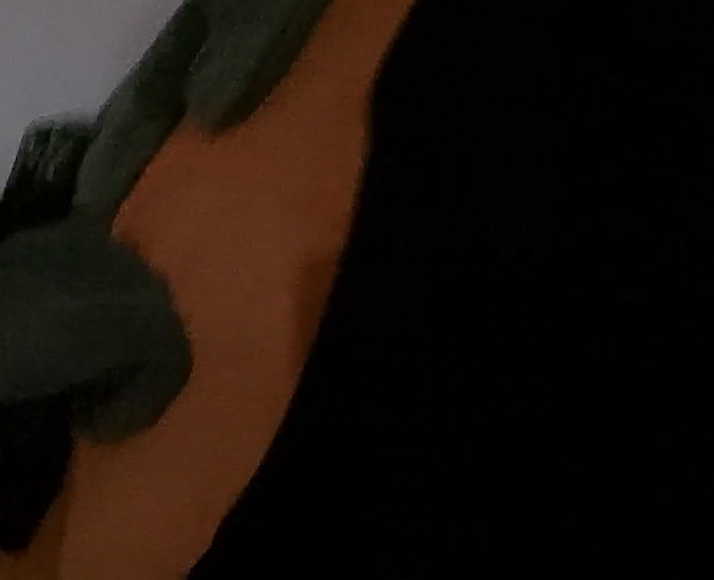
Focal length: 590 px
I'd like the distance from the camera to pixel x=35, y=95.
517 mm
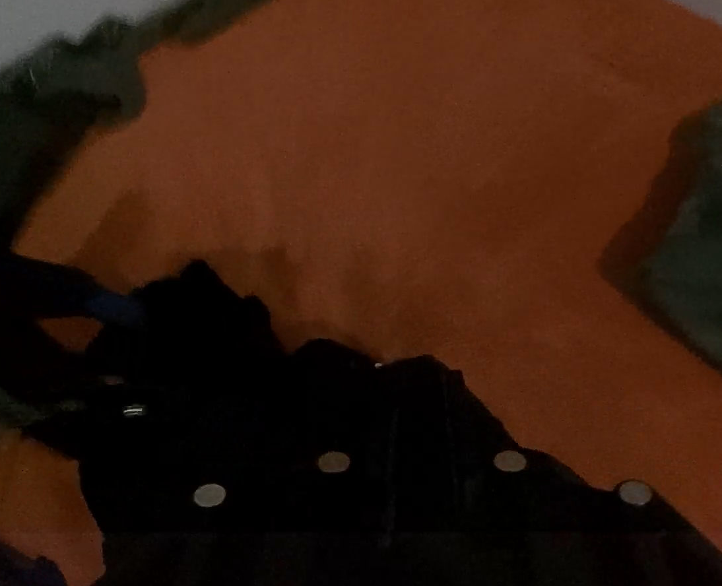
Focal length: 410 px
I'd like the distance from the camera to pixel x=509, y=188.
301 mm
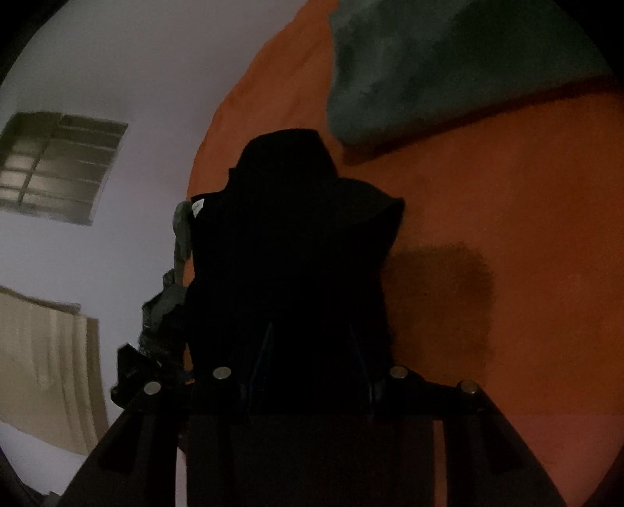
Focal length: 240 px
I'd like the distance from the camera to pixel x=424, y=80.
115 mm
